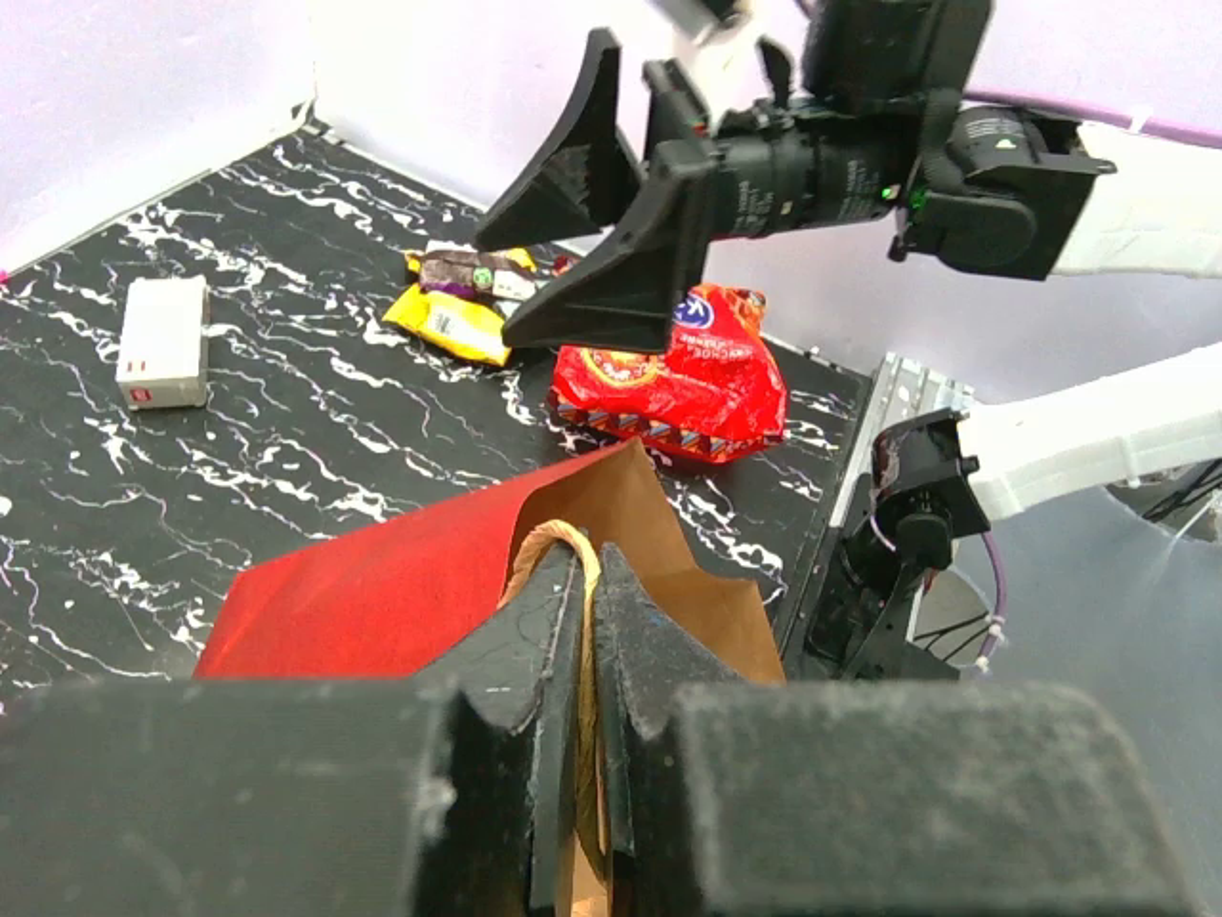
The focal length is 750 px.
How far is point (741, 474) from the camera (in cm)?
65.0
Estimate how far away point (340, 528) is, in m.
0.536
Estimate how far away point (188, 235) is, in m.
0.706
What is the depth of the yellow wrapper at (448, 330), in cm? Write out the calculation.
Real size ≈ 4.8 cm
Edges: (442, 350), (458, 299)
Apparent size = √((458 - 442)² + (350 - 299)²) = 53 px
Depth = focal length · real size / apparent size = 750 · 4.8 / 53 = 67.9 cm
